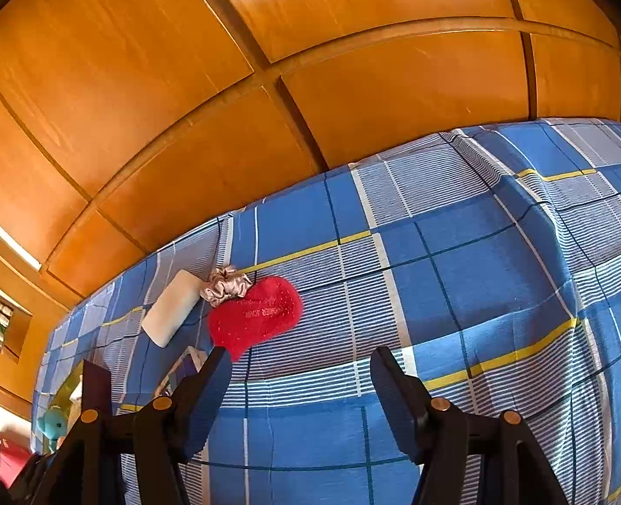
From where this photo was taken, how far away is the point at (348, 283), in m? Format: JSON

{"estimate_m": 0.232}

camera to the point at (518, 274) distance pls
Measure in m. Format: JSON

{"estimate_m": 0.166}

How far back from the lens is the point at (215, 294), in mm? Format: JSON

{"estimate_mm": 230}

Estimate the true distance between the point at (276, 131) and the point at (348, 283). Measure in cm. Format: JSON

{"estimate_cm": 23.2}

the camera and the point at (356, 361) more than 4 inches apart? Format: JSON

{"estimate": true}

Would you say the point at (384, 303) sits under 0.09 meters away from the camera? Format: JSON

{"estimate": false}

